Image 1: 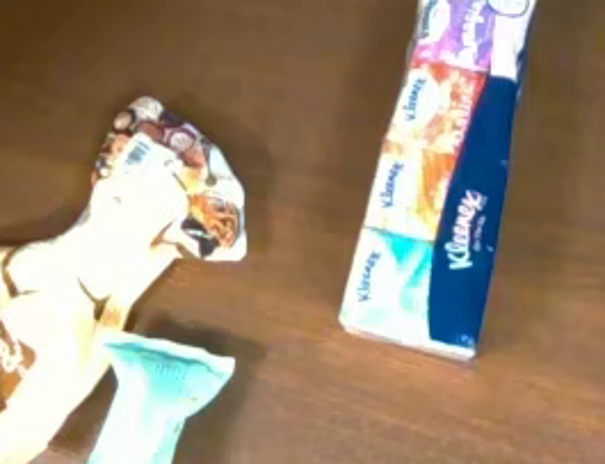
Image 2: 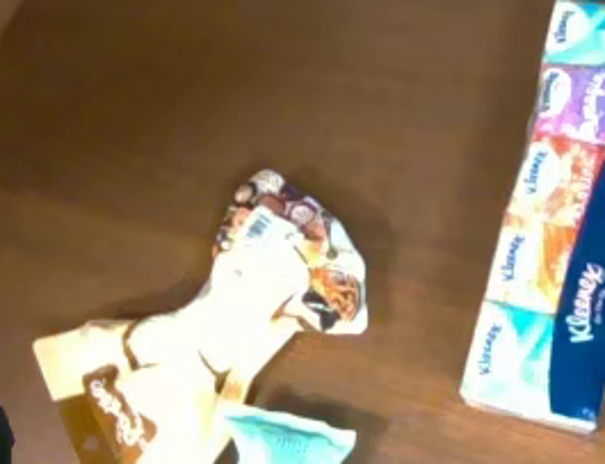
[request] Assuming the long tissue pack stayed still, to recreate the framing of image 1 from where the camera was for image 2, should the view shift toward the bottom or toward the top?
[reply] Toward the bottom.
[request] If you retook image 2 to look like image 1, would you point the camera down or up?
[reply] Down.
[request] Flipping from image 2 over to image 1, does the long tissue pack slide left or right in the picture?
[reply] Left.
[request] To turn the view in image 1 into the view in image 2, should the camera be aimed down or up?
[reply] Up.
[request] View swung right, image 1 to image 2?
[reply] No.
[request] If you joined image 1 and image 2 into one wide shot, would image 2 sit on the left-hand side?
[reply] Yes.
